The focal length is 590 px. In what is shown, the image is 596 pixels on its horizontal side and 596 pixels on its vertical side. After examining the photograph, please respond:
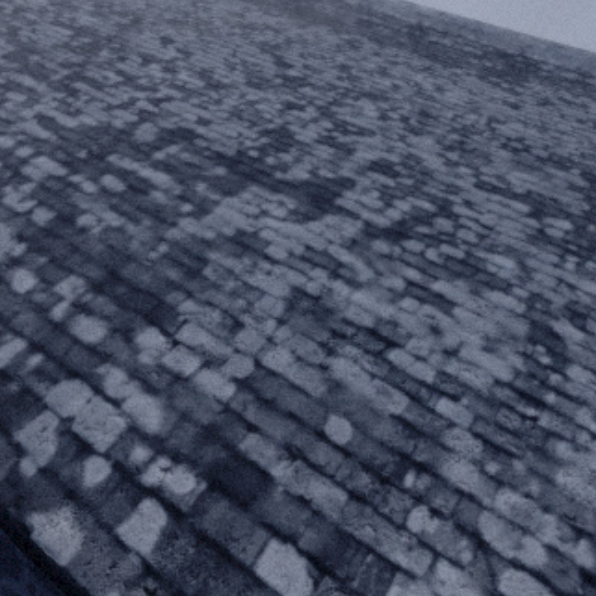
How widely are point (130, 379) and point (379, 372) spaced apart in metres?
1.94

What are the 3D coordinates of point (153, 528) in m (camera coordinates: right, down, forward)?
(-0.94, 1.45, 3.99)

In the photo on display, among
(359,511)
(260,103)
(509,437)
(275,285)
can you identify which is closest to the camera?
(359,511)

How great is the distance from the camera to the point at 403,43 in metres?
9.05

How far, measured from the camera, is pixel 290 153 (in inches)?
267

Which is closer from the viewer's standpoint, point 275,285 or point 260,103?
point 275,285

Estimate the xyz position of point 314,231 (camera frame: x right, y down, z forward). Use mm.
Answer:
(156, -690, 5863)

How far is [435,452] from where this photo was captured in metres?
4.44

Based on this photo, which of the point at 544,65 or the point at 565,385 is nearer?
the point at 565,385

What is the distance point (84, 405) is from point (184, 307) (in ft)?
3.75

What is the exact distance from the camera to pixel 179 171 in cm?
640

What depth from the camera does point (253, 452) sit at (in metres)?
4.35

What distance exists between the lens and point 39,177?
6187mm

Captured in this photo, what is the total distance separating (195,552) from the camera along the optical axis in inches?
154

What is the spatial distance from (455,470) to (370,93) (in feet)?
17.4

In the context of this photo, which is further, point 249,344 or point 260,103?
point 260,103

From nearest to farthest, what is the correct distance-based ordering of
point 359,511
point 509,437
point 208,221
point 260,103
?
1. point 359,511
2. point 509,437
3. point 208,221
4. point 260,103

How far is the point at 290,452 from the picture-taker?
14.3 feet

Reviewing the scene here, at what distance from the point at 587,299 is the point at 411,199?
1.92 meters

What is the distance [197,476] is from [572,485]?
2.56m

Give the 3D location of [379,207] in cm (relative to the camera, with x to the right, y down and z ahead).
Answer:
(84, -98, 619)

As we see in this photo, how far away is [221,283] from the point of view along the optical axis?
210 inches

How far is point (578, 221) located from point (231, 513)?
452 centimetres
